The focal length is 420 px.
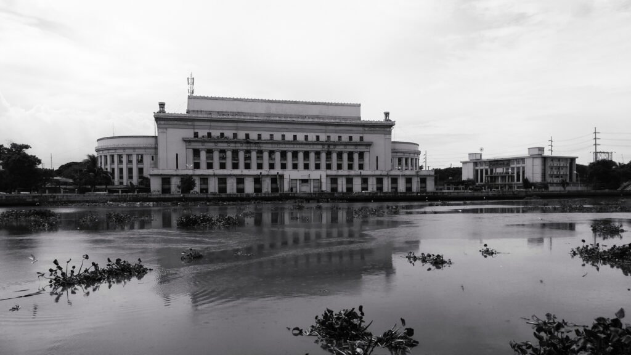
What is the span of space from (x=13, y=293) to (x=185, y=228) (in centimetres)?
1824

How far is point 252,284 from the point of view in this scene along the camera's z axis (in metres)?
13.8

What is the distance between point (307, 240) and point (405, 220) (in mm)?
14412

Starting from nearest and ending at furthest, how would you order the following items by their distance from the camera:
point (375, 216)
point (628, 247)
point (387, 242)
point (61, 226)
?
point (628, 247), point (387, 242), point (61, 226), point (375, 216)

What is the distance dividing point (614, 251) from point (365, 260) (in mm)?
10238

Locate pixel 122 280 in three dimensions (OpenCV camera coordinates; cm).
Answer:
(-678, 361, 1466)

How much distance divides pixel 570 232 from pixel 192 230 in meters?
25.3

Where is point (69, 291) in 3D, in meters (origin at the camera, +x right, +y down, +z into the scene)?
(-7.88, 3.65, 13.36)

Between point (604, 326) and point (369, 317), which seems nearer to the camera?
point (604, 326)

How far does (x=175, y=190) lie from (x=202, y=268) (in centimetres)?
6737

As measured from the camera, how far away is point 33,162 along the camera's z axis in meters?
72.9

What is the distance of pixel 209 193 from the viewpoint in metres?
72.4

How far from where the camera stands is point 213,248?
2130 centimetres

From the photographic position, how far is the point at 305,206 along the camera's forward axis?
59.1 meters

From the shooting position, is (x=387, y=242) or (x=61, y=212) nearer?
(x=387, y=242)

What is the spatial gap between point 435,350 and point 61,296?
11.1 meters

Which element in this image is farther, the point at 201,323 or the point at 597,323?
the point at 201,323

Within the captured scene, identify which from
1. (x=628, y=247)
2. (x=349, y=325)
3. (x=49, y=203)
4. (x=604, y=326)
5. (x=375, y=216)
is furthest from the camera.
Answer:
(x=49, y=203)

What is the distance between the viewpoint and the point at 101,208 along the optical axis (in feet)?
187

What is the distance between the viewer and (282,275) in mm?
15047

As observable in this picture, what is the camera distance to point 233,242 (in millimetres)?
23375

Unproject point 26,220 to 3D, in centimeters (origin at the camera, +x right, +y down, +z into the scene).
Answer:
(-2647, 398, 3809)

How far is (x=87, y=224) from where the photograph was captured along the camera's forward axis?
35094 mm
